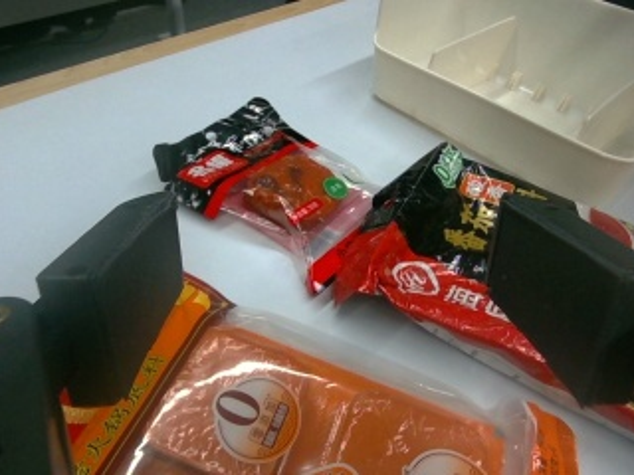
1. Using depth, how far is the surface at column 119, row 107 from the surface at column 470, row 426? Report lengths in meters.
0.348
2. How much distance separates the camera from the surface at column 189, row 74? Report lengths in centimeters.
40.6
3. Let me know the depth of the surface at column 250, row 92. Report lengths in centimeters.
39.2
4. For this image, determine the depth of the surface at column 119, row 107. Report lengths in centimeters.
35.9
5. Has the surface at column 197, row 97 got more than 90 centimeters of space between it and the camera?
no
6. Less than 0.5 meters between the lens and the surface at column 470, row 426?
yes
